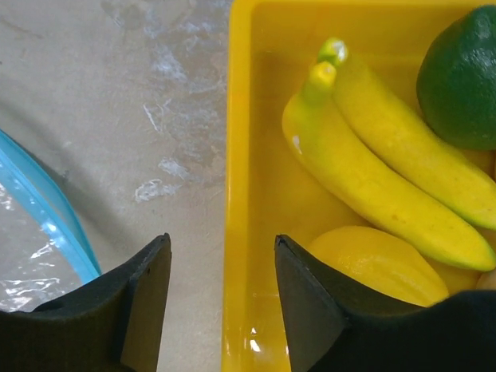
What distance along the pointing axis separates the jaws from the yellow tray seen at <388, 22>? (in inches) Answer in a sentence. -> Moving straight along its axis, the tool tip reaches the level of the yellow tray seen at <388, 22> after 5 in.
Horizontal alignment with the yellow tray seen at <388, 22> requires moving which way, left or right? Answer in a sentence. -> The side of the gripper that the yellow tray seen at <388, 22> is on is the right.
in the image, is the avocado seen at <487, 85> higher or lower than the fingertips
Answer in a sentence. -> The avocado seen at <487, 85> is higher in the image.
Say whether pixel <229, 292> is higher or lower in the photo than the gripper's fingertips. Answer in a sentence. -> In the photo, pixel <229, 292> appears lower than the gripper's fingertips.
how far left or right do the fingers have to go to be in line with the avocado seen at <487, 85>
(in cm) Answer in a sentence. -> The lateral move that lines the hand up with the avocado seen at <487, 85> is 13 cm to the right.
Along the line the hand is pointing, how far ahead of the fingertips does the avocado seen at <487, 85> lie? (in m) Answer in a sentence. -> The remaining forward travel before the fingers are even with the avocado seen at <487, 85> is 0.07 m.
